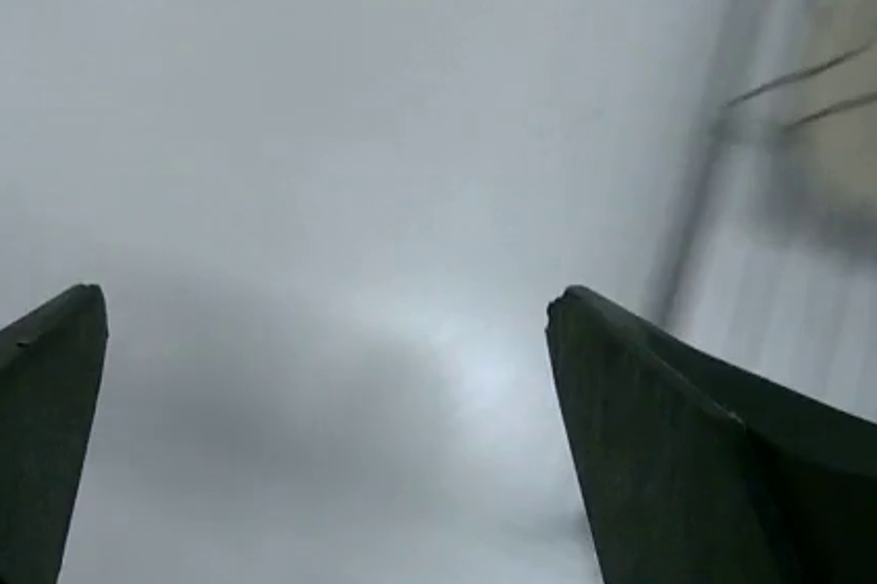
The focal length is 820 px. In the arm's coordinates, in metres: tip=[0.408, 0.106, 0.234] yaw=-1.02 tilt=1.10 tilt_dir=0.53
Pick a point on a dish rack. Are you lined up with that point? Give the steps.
Dish rack: at (842, 308)
Going straight down, the gripper lands at: (314, 357)
Gap right in the image: about 0.250 m
Gap up in the image: about 0.019 m
Image right, in the arm's axes = (cos(yaw), sin(yaw)) = (cos(-1.02), sin(-1.02)) = (0.523, -0.852)
Image up, in the arm's axes = (-sin(yaw), cos(yaw)) = (0.852, 0.523)
Move = gap right * image right + gap up * image up = 0.250 * (0.523, -0.852) + 0.019 * (0.852, 0.523) = (0.147, -0.203) m
New position = tip + move = (0.408, 0.106) + (0.147, -0.203) = (0.555, -0.097) m
Length of the move = sqrt(0.147^2 + (-0.203)^2) = 0.251 m
Lined up (within 0.02 m)? 0.251 >= 0.02, so no
